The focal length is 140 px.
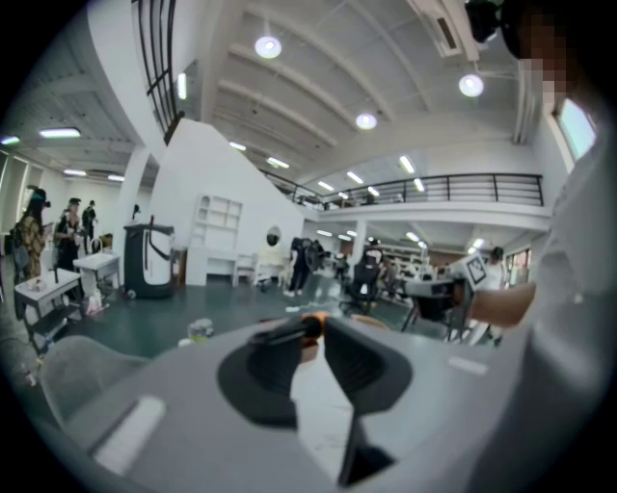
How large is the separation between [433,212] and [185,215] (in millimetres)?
5697

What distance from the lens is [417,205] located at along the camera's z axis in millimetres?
3187

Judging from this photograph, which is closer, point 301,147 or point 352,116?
point 352,116

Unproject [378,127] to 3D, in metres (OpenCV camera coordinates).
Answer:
(2.608, -4.565, 4.328)

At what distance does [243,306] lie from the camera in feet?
7.01

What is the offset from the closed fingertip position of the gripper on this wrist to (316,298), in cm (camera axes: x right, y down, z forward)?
(14.5, 113.6, 308.6)

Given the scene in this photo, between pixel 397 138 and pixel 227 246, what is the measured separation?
621.7 centimetres

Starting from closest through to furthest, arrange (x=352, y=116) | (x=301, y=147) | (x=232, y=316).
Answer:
1. (x=232, y=316)
2. (x=352, y=116)
3. (x=301, y=147)

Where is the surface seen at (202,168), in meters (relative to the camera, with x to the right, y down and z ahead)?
(-2.348, -1.715, 2.549)

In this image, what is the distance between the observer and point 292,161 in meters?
7.80

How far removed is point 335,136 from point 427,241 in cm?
657.3

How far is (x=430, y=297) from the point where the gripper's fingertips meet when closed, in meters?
0.27

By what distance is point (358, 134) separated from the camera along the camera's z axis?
16.648 feet

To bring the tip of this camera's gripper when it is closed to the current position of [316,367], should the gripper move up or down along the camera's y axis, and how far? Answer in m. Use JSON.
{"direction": "down", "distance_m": 0.382}

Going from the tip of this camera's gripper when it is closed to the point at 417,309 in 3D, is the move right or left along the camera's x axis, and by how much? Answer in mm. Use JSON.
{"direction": "right", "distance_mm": 240}

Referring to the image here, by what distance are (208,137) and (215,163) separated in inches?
27.51

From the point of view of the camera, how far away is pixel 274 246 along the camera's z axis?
12.685ft

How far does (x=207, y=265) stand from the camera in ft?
9.72

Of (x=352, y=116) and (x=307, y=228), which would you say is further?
(x=307, y=228)

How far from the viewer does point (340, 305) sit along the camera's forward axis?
2999mm

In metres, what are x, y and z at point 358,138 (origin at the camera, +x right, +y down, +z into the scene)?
(2.010, -4.553, 5.088)

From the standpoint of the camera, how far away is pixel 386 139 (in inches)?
164.66

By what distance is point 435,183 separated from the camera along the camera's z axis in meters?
3.01

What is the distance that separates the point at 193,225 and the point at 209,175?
116.3 cm

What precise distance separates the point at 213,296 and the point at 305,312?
5.322 feet

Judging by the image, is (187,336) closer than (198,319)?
Yes

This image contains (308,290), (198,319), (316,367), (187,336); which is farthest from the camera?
(308,290)
